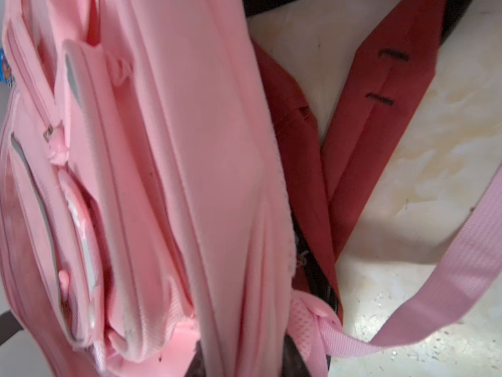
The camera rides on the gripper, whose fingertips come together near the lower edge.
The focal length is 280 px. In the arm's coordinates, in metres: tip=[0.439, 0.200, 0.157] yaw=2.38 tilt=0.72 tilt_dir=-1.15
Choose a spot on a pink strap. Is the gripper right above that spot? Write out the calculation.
Pink strap: pixel (493, 228)
Going straight down, the gripper lands at: (259, 357)
Error right in the image: about 0.063 m
Error up in the image: about 0.021 m
Image right, in the arm's axes = (cos(yaw), sin(yaw)) = (cos(2.38), sin(2.38)) = (-0.724, 0.690)
Image up, in the arm's axes = (-sin(yaw), cos(yaw)) = (-0.690, -0.724)
Move = error right * image right + error up * image up = 0.063 * (-0.724, 0.690) + 0.021 * (-0.690, -0.724) = (-0.060, 0.028) m
New position = tip + move = (0.439, 0.200) + (-0.060, 0.028) = (0.379, 0.228) m
Distance to move = sqrt((-0.060)^2 + 0.028^2) = 0.066 m
Lined up (within 0.02 m)? 0.066 >= 0.02, so no
